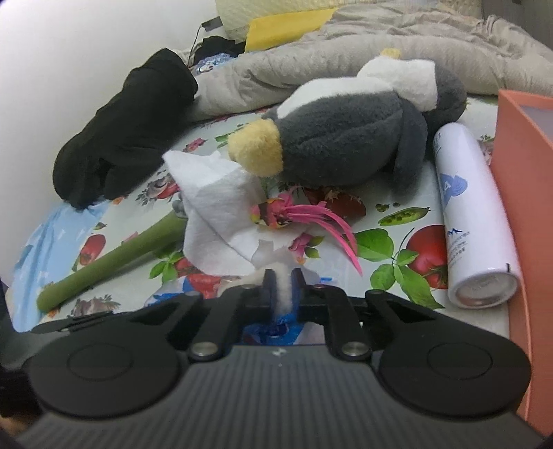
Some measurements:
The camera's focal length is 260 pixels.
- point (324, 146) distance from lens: 195 mm
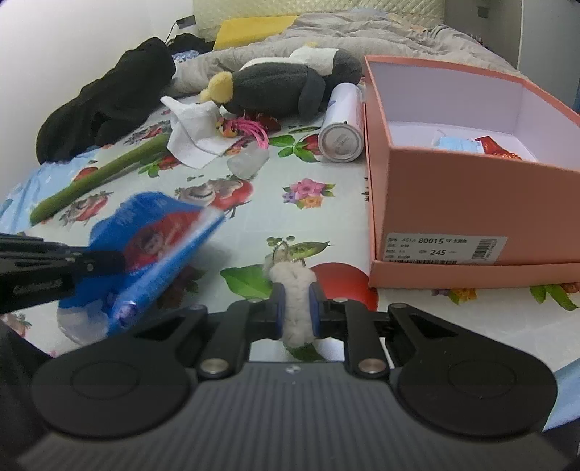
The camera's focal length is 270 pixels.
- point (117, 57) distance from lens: 1324 mm
